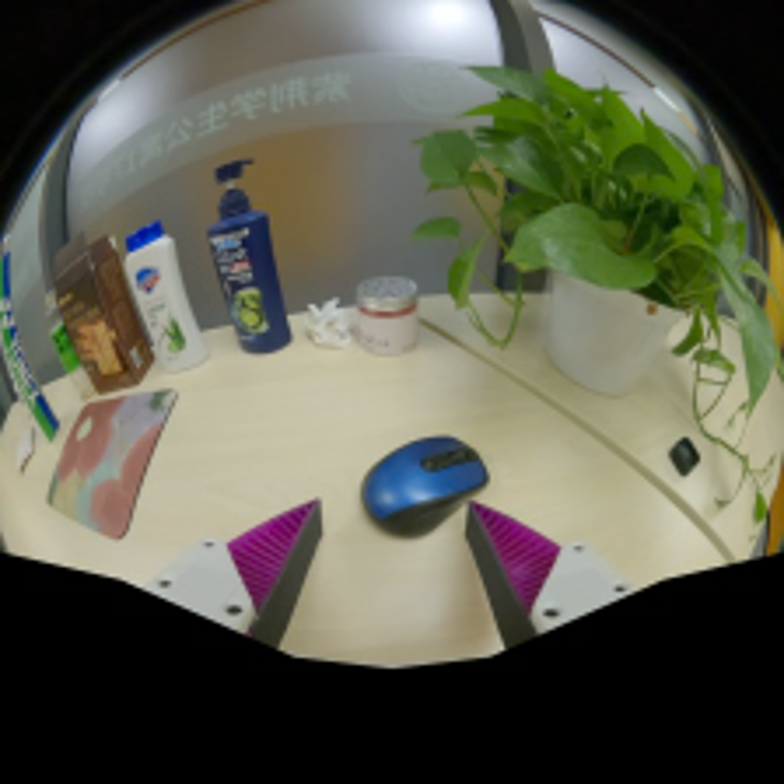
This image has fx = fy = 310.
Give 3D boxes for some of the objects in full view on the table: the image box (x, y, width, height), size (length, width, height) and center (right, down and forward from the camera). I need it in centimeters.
1. blue computer mouse: [360, 438, 130, 98], [8.4, 5.1, 3.4], [2.3, 6.6, 20.4] cm

